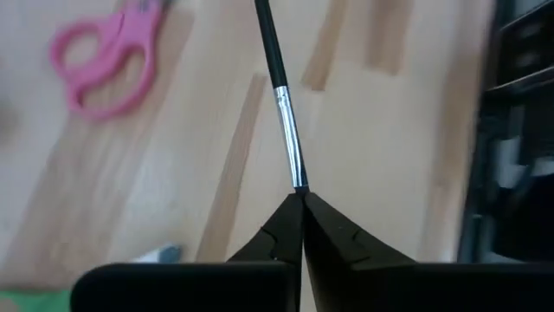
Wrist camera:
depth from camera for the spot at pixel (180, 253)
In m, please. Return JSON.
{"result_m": 0.148}
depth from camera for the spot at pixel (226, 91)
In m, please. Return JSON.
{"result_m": 0.165}
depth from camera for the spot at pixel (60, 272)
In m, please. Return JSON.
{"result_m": 0.141}
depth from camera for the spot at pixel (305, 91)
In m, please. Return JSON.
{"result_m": 0.170}
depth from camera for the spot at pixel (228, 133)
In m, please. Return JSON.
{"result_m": 0.161}
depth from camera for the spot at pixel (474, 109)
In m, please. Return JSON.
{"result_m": 0.180}
